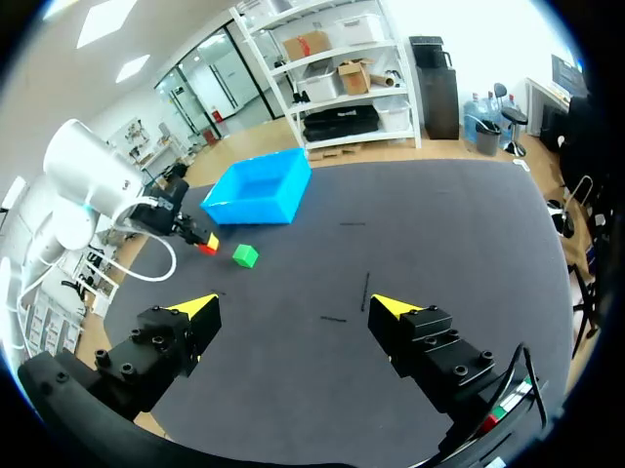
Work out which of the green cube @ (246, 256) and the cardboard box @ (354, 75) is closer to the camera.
green cube
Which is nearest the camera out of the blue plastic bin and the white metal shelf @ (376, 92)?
blue plastic bin
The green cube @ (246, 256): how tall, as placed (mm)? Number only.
28
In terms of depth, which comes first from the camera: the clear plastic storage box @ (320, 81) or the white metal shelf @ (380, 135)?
clear plastic storage box
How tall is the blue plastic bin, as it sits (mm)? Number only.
74
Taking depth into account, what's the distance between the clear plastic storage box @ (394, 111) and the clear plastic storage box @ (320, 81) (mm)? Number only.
639
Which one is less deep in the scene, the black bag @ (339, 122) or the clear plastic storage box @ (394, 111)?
clear plastic storage box
